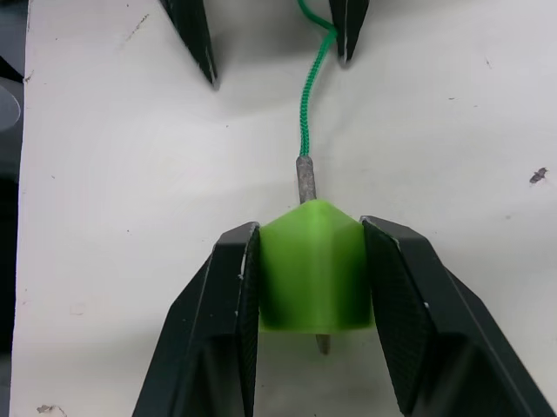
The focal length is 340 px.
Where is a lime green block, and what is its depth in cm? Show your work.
Position in the image: (314, 290)
Endpoints: (315, 200), (315, 333)
Apparent span = 333 - 200 = 133 px
Actual span ≈ 3.1 cm
Depth = focal length · actual span / apparent span = 340 · 3.1 / 133 = 7.9 cm
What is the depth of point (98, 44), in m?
0.131
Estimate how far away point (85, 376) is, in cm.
9.0
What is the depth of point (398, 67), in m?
0.121
